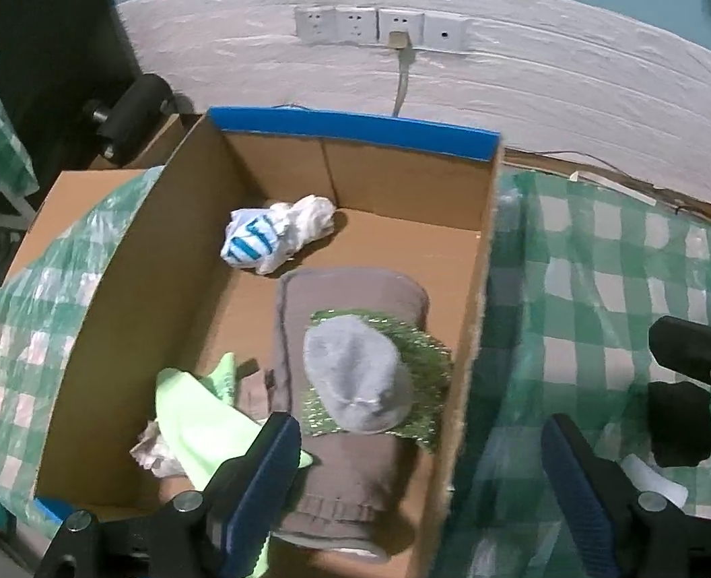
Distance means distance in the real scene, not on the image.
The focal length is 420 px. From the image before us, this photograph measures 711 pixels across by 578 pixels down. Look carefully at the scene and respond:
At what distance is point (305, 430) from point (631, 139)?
0.849m

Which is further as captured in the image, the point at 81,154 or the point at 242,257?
the point at 81,154

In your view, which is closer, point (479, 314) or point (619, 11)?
point (479, 314)

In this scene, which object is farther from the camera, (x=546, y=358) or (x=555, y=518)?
(x=546, y=358)

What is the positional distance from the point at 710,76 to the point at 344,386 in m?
0.829

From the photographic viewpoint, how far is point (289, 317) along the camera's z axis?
0.957 feet

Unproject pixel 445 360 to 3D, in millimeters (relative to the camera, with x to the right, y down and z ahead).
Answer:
(60, 48, 268)

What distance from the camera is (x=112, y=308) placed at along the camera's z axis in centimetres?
23.8

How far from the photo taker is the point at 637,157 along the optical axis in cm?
71.1

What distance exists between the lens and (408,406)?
21.1 centimetres

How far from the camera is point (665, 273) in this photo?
0.301m

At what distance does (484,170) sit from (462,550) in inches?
9.77

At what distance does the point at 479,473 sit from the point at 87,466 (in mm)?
261

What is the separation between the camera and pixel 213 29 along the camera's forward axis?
0.753 meters

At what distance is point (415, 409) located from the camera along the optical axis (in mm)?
233

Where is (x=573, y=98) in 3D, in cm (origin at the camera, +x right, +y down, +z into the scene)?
(41.2, -38.3, 66.4)

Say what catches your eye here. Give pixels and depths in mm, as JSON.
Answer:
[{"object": "cardboard box", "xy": [186, 232], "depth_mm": 299}]

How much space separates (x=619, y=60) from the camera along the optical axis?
0.550 m
